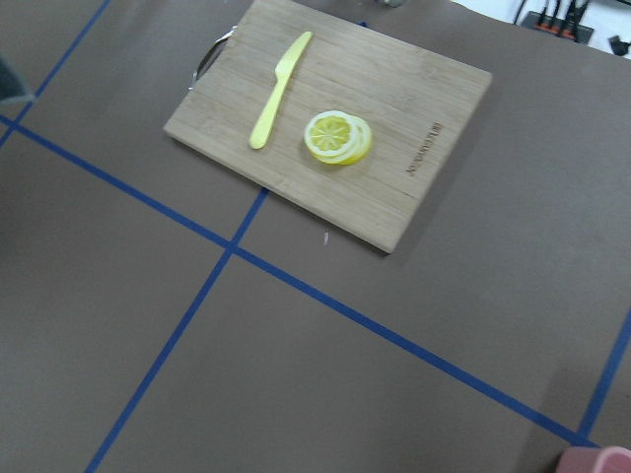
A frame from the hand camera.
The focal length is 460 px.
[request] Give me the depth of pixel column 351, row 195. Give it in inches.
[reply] 19.8
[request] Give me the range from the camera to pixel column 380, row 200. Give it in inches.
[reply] 19.5
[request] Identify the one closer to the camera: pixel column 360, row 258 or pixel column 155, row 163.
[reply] pixel column 360, row 258
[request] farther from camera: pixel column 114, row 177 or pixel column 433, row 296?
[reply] pixel column 114, row 177
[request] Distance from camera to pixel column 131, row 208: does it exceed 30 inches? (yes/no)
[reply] no
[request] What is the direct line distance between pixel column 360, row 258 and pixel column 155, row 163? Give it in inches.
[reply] 11.6
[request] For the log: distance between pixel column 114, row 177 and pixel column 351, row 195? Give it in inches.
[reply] 12.4
